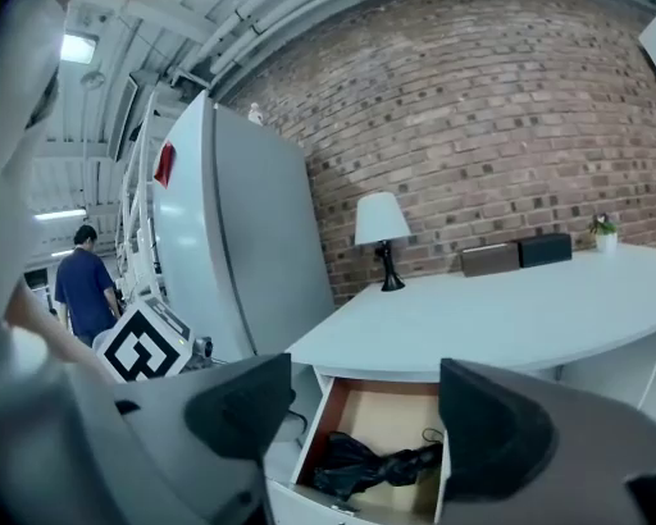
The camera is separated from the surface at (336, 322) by 53.3 centimetres.
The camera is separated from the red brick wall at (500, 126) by 49.7 centimetres.
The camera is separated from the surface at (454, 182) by 64.7 centimetres.
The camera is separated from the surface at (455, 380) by 5.9 centimetres.
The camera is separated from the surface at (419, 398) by 39.5 centimetres.
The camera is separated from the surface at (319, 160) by 95.0 centimetres.
